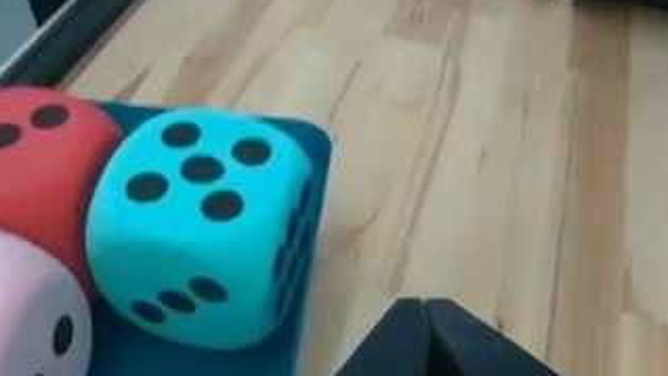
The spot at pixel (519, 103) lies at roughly 17.4 inches from the camera.
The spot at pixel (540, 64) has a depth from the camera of 18.5 inches.
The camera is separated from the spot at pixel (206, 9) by 19.9 inches.
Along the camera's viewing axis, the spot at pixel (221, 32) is 19.2 inches out.
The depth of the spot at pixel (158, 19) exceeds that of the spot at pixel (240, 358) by 7.2 inches.
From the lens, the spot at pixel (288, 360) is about 12.3 inches away.
